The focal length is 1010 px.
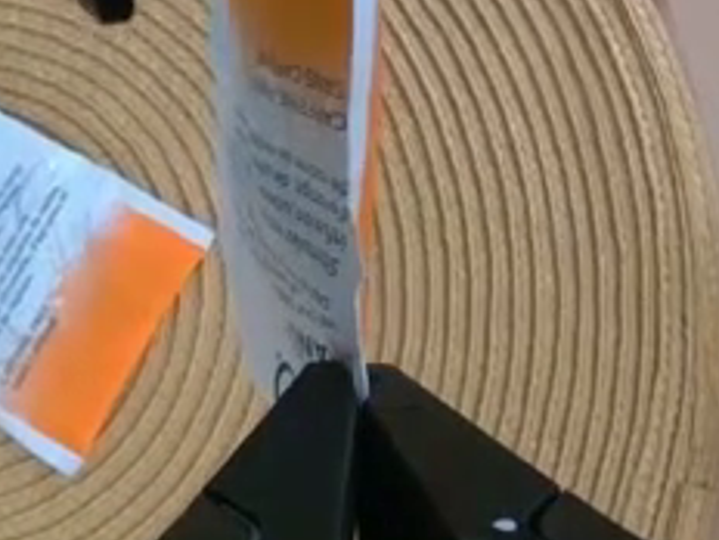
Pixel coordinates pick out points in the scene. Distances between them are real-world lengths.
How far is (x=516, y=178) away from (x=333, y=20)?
0.155 m

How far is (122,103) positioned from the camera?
0.240 meters

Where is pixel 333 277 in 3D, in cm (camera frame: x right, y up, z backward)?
(-0.3, -0.1, -10.6)

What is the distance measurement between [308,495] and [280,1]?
0.051 m

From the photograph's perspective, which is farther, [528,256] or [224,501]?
[528,256]

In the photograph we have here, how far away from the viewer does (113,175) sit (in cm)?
23.5

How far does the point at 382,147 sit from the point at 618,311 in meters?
0.067

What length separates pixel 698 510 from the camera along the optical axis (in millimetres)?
240

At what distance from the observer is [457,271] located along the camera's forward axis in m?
0.241

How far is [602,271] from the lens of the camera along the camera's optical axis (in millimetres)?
243

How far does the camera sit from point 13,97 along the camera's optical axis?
0.777ft

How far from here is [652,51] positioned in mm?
246

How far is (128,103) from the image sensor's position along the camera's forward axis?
24.0cm

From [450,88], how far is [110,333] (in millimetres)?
99

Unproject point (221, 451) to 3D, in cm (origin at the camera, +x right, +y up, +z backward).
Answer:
(-3.3, -4.2, -23.5)

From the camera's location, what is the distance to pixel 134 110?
24.0 centimetres

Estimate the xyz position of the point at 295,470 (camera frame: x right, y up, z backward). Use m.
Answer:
(-0.005, -0.016, -0.080)

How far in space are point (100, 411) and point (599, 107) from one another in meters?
0.138

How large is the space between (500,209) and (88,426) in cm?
10.9
